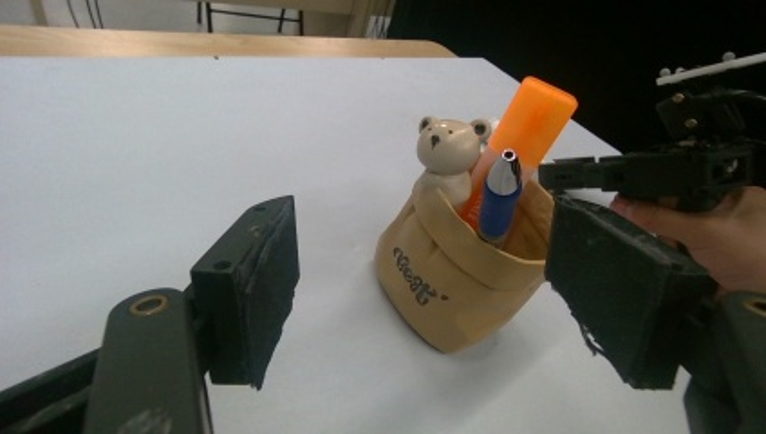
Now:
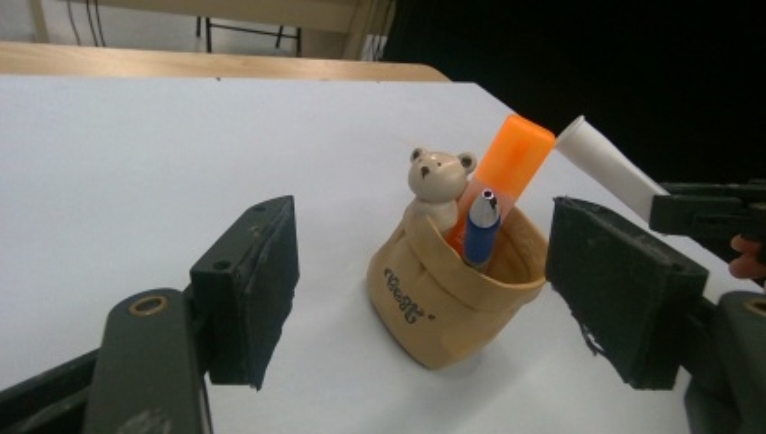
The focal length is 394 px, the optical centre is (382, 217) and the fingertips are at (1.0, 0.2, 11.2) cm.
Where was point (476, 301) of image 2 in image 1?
[492, 278]
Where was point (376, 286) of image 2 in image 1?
[385, 267]
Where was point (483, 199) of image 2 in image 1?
[503, 162]
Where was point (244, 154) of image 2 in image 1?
[245, 135]
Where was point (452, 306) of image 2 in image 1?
[467, 285]
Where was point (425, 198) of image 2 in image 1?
[436, 169]
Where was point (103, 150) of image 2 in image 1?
[98, 133]
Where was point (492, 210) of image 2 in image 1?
[513, 175]
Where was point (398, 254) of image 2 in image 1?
[407, 231]
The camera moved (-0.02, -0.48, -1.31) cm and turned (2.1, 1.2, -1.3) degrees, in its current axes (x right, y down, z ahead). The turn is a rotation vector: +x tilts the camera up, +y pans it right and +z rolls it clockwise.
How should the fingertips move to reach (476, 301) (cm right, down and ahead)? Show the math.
In image 1: (492, 278)
Lens distortion: small
Corrected for the turn = (492, 278) rotated by (-2.1, -1.2, 1.3) degrees = (482, 295)
Shift in x = 482 - 476 = 6 px, too small to triangulate
Depth by eye: about 17.6 cm
Right of the camera = (x - centre x) * depth / focal length = (476 - 382) * 17.6 / 394 = 4.2 cm
Down from the camera = (y - centre y) * depth / focal length = (301 - 217) * 17.6 / 394 = 3.8 cm
From the fingertips = (right, down, depth) - fingertips = (4.2, 3.8, 17.6) - (1.0, 0.2, 11.2) = (3.2, 3.6, 6.4) cm
Between the fingers? no
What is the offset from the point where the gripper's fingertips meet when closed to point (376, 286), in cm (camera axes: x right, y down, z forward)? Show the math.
In image 1: (385, 267)
Lens distortion: small
Corrected for the turn = (385, 267) rotated by (-2.1, -1.2, 1.3) degrees = (375, 282)
Shift in y = 282 - 286 = -4 px, too small to triangulate
Depth by eye: about 22.3 cm
Right of the camera = (x - centre x) * depth / focal length = (376 - 382) * 22.3 / 394 = -0.3 cm
Down from the camera = (y - centre y) * depth / focal length = (286 - 217) * 22.3 / 394 = 3.9 cm
From the fingertips = (right, down, depth) - fingertips = (-0.3, 3.9, 22.3) - (1.0, 0.2, 11.2) = (-1.3, 3.7, 11.1) cm
Between the fingers? no
